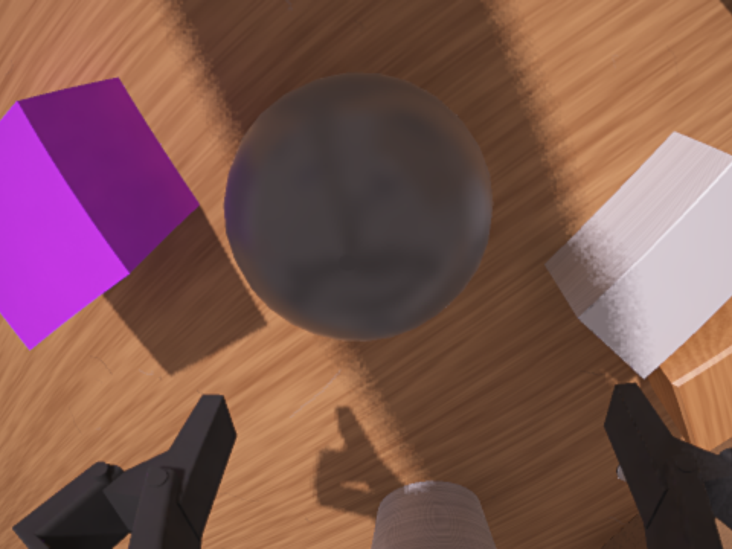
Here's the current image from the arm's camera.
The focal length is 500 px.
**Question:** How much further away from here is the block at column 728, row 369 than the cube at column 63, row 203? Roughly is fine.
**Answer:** ~2 cm

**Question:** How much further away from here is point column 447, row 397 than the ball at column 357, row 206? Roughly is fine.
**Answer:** ~10 cm

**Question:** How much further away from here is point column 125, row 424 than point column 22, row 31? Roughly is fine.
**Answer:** ~8 cm

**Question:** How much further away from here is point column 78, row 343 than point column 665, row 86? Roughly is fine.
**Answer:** ~6 cm

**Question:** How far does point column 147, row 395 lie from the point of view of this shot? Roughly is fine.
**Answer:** ~20 cm

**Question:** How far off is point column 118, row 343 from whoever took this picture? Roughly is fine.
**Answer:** ~19 cm

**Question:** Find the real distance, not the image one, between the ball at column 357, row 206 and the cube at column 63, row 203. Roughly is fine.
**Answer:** ~8 cm

